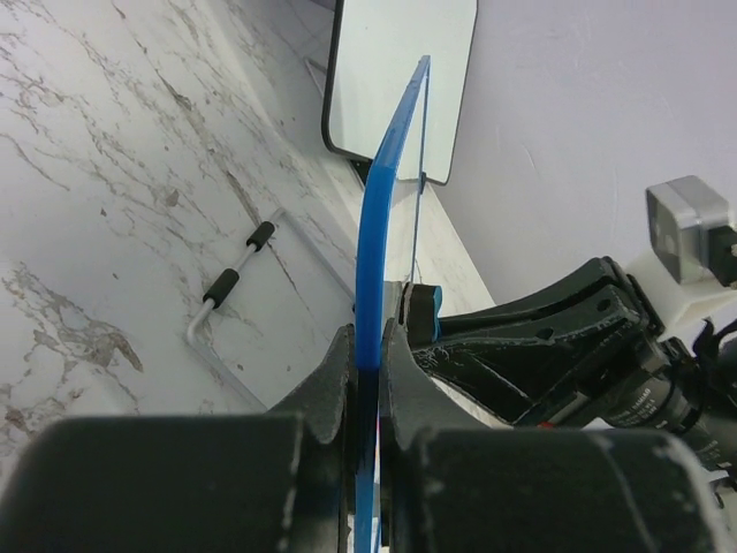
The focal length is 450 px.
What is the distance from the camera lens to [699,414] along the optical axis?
0.251 m

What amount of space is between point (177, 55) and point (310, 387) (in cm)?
31.5

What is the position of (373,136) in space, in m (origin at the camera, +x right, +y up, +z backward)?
(-0.001, 0.151, -0.477)

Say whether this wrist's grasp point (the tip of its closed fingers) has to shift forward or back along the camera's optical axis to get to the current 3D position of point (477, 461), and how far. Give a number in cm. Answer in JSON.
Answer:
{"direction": "back", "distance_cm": 11.6}

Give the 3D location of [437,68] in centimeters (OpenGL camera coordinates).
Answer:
(8.5, 28.7, -61.2)

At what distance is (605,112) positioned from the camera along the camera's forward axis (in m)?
0.720

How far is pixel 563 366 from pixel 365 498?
0.182 metres

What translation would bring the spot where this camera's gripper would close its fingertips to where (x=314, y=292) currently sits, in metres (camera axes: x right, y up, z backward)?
(-0.044, 0.009, -0.194)

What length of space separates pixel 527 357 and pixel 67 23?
314 mm

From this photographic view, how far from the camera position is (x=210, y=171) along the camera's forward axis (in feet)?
0.972

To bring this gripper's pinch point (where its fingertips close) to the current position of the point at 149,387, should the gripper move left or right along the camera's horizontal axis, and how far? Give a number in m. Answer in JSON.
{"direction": "left", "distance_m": 0.099}

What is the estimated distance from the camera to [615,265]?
0.837ft

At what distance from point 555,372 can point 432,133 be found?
48.2 centimetres

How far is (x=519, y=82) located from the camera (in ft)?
2.420

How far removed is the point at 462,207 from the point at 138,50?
633mm

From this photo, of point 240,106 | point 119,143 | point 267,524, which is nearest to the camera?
point 267,524

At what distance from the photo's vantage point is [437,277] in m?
0.610

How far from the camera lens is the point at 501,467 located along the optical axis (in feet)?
0.107

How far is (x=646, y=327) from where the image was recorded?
22.6 centimetres

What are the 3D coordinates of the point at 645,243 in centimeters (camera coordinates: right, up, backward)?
(47.0, 6.1, -77.6)

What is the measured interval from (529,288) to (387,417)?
0.840 m

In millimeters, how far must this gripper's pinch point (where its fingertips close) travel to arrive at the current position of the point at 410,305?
107

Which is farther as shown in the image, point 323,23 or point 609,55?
point 609,55

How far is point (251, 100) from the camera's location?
14.99 inches

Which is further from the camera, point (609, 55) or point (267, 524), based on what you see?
point (609, 55)

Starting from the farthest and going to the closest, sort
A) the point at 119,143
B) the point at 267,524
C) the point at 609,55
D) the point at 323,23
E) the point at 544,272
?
the point at 544,272 > the point at 609,55 > the point at 323,23 > the point at 119,143 > the point at 267,524
